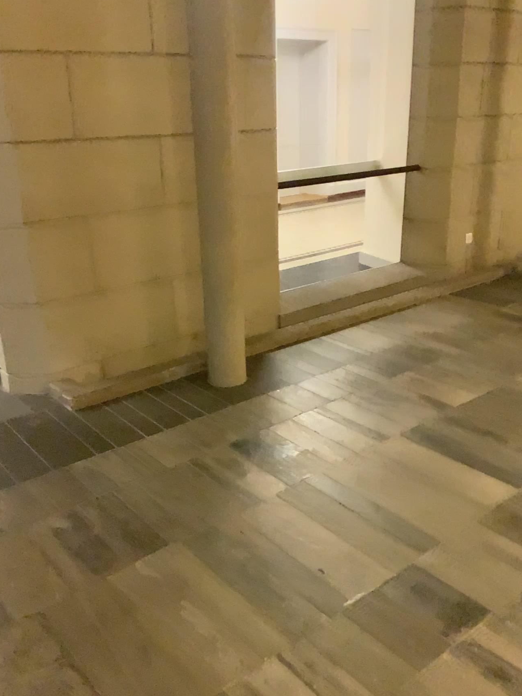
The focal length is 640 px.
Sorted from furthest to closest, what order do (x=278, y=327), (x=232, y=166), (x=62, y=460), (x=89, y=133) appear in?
1. (x=278, y=327)
2. (x=232, y=166)
3. (x=89, y=133)
4. (x=62, y=460)

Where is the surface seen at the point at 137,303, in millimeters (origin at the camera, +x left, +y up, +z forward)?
(721, 265, 3762)

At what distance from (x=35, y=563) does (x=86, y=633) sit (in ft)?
1.31

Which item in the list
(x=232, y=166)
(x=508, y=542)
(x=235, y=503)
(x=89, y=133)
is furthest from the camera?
(x=232, y=166)

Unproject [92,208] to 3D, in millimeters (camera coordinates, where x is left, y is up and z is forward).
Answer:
(899, 743, 3423)

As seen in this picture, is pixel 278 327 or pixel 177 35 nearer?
pixel 177 35

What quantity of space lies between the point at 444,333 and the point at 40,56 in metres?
2.91

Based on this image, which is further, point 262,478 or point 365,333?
point 365,333

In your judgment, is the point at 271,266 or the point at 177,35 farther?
the point at 271,266

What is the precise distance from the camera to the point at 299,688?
1.70 meters

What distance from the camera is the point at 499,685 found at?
170 cm

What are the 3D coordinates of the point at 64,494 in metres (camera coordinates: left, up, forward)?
(0.79, -0.59, 2.58)

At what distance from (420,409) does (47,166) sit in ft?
7.33

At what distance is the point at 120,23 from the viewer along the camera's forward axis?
3236mm

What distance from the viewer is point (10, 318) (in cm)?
341

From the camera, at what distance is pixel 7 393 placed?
351 cm

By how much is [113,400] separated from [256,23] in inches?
92.3

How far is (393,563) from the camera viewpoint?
217cm

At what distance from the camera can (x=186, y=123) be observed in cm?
367

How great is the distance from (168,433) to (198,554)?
36.5 inches

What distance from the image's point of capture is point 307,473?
2712 mm

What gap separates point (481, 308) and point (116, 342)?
8.88 ft

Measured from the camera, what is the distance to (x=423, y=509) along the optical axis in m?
2.45
